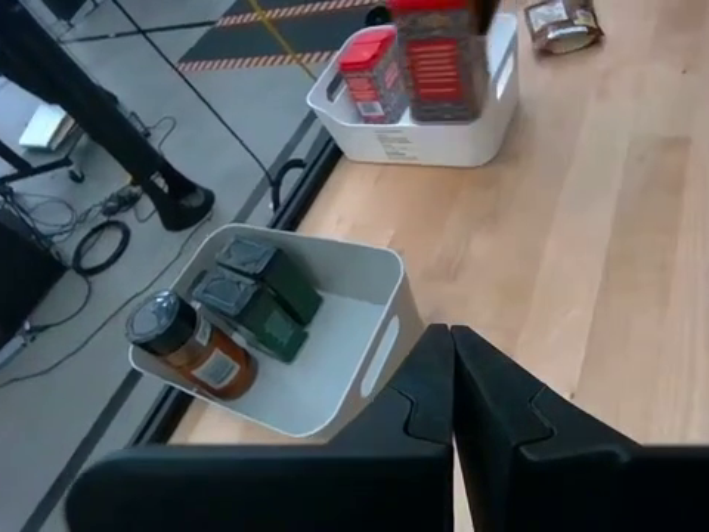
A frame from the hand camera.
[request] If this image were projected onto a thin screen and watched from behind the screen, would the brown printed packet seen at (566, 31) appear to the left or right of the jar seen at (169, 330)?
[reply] Left
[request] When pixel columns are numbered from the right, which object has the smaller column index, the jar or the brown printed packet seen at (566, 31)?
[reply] The brown printed packet
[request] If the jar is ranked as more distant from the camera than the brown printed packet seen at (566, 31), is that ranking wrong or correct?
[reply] Wrong
